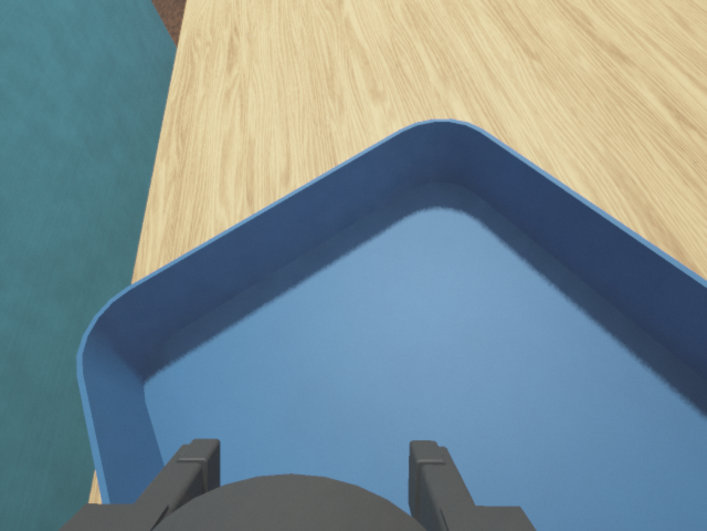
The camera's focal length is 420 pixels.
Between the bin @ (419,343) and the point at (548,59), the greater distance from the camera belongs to the point at (548,59).
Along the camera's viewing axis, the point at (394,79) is 0.400 m out.
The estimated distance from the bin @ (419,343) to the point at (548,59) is 0.298 m.
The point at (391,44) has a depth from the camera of 0.434 m.
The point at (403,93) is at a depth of 0.385 m.
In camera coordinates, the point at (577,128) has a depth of 0.322 m.
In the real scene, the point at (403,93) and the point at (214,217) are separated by 0.204 m, point to point.
